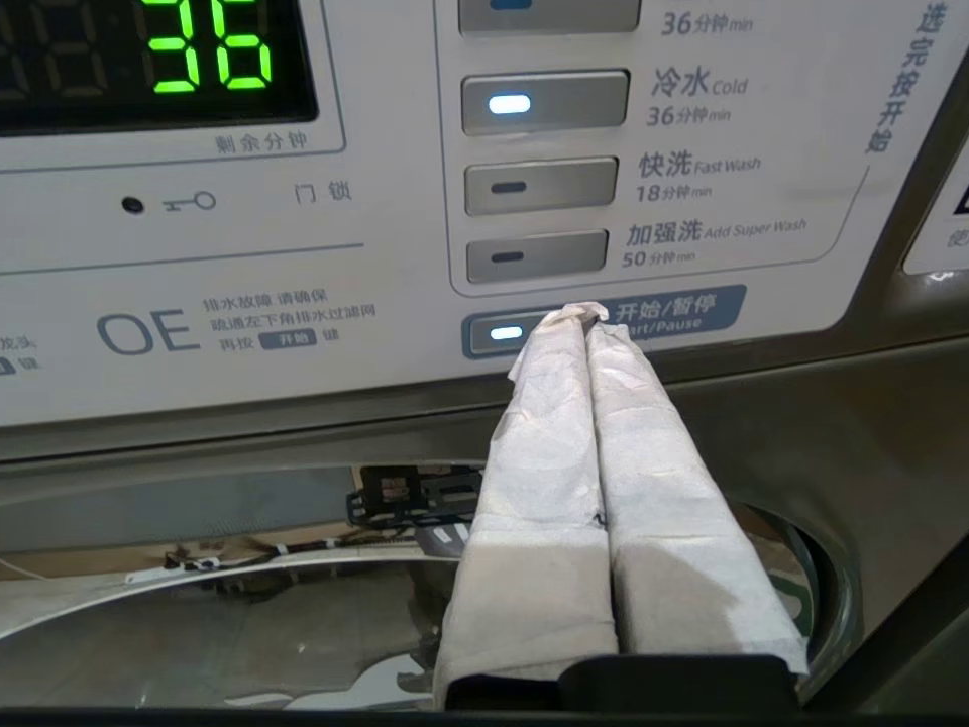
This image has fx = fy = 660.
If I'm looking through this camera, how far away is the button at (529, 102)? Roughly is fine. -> 10 centimeters.
